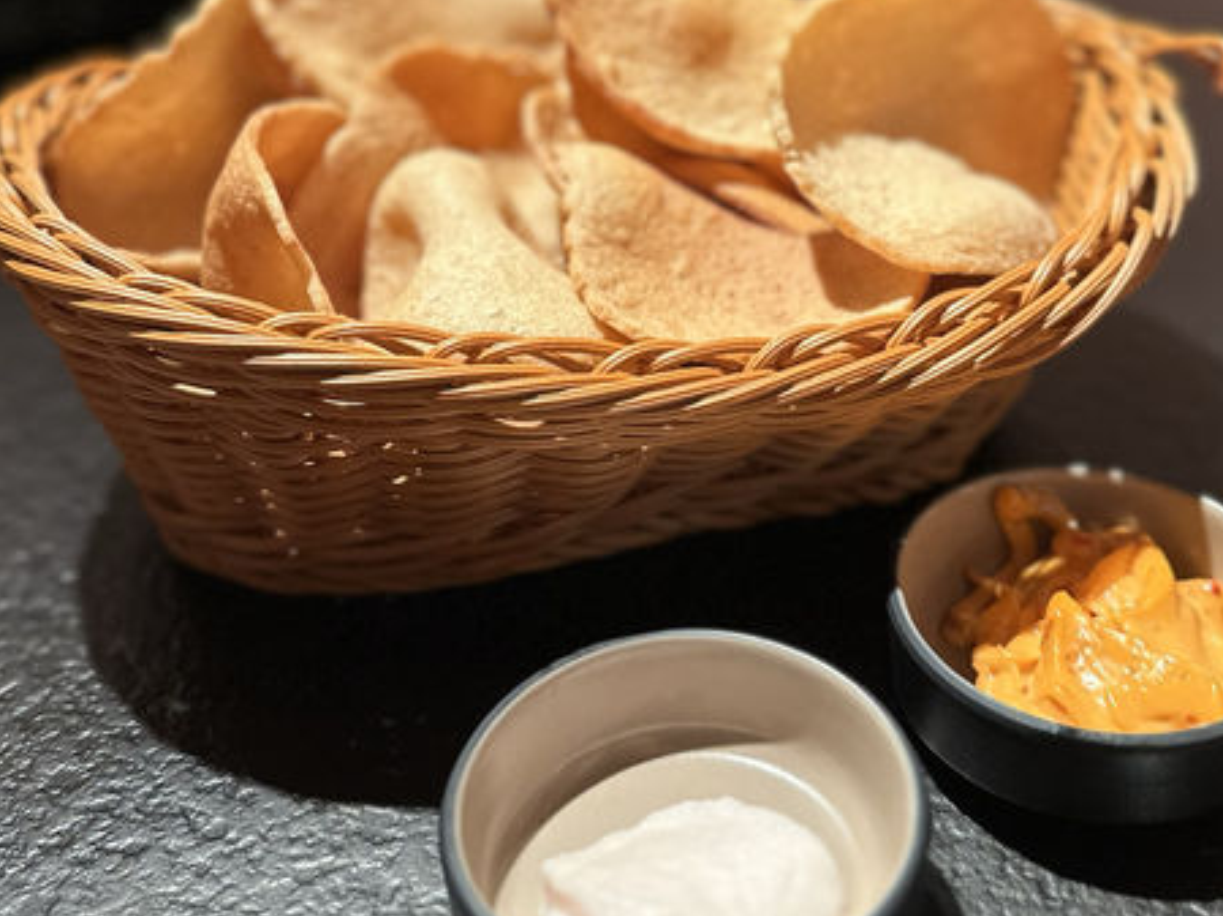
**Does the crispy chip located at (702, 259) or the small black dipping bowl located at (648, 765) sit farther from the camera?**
the crispy chip

